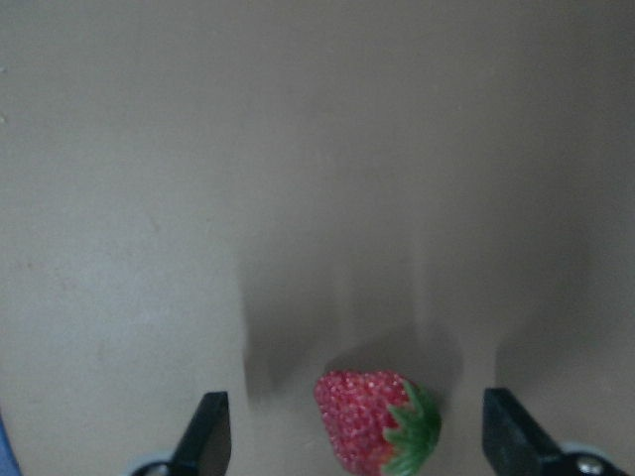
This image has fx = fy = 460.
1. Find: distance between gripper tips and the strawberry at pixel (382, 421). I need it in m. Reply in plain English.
The strawberry at pixel (382, 421) lies roughly 0.027m from the fingertips.
